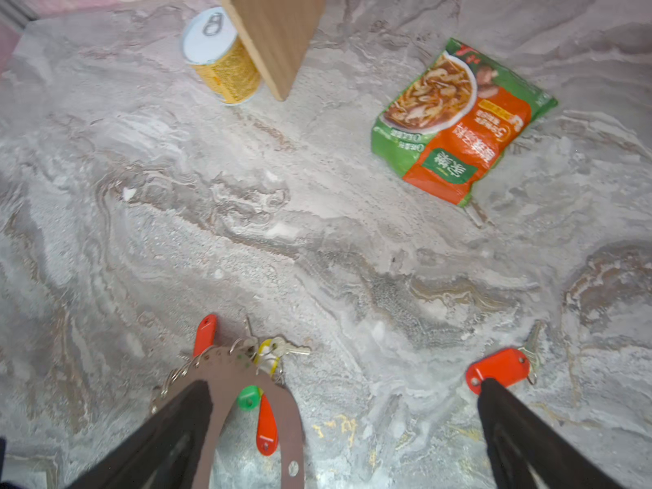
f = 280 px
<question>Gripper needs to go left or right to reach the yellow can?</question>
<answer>Left</answer>
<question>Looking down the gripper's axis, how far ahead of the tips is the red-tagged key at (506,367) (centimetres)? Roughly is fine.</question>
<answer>Roughly 9 cm</answer>
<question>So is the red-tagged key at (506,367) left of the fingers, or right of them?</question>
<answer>Right</answer>
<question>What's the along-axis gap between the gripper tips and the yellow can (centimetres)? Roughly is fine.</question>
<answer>Roughly 29 cm</answer>
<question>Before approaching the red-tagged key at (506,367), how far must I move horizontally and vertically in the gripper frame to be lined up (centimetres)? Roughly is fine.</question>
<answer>13 cm to the right, 9 cm down</answer>
